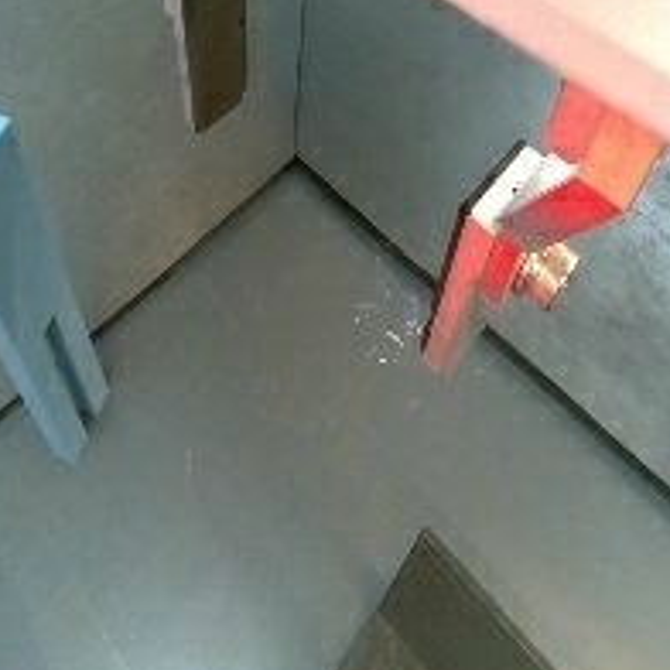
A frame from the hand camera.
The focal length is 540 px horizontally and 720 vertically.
Behind the surface at column 52, row 213, at a greater camera distance, sits the surface at column 370, row 117, by 74 millimetres.
Behind the surface at column 593, row 251, at a greater camera distance, sits the surface at column 278, row 234, by 63 millimetres.
Along the camera's viewing axis, the surface at column 555, row 507 is 306 millimetres out.
The real-world distance between the surface at column 593, row 251 and the surface at column 555, row 507 is approximately 111 millimetres.
